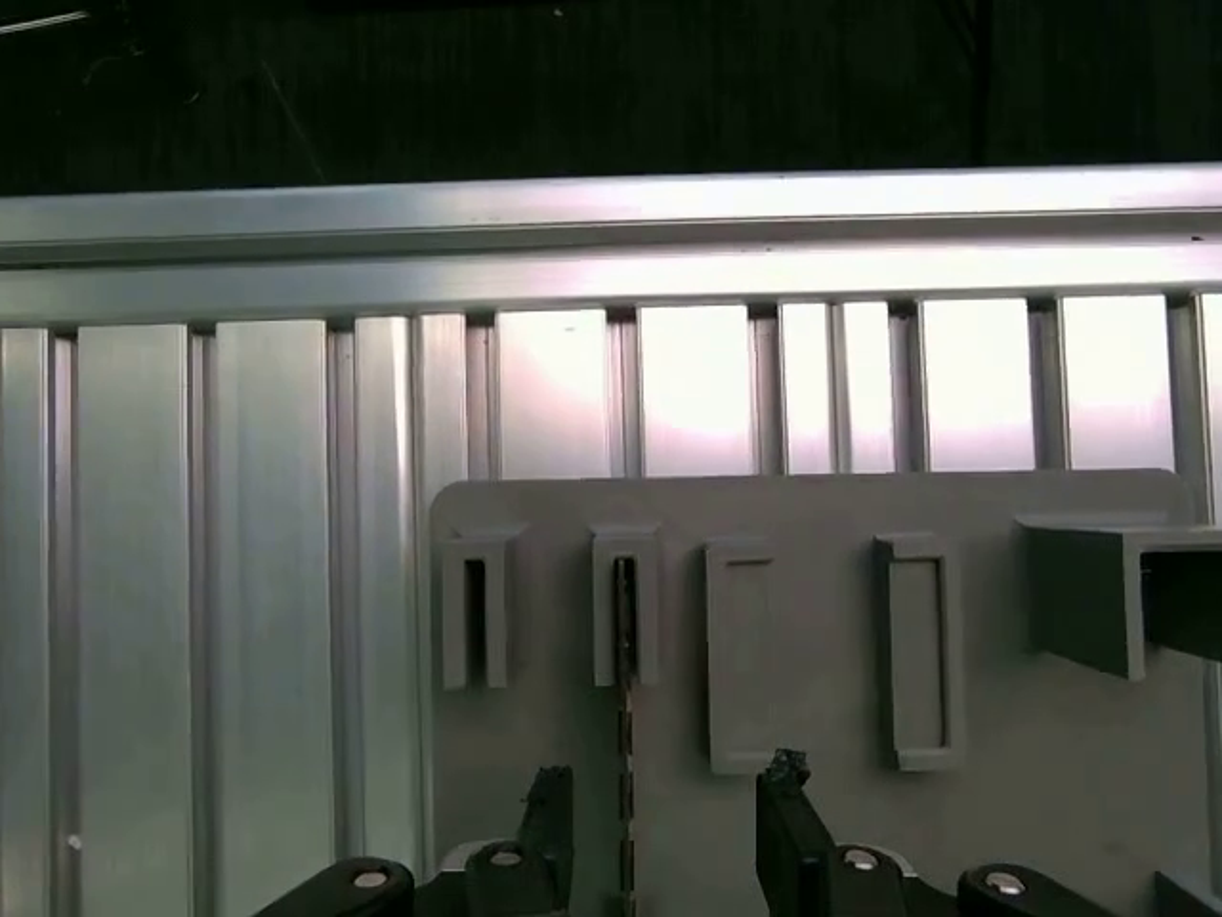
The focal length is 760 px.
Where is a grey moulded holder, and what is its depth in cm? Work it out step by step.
Position in the image: (1121, 587)
Edges: (1120, 524), (1120, 675)
Span in the image = 675 - 524 = 151 px
Actual span ≈ 3.4 cm
Depth = focal length * actual span / span in the image = 760 * 3.4 / 151 = 17.1 cm
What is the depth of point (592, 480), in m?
0.204
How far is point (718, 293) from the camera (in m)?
0.212
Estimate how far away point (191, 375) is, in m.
0.212
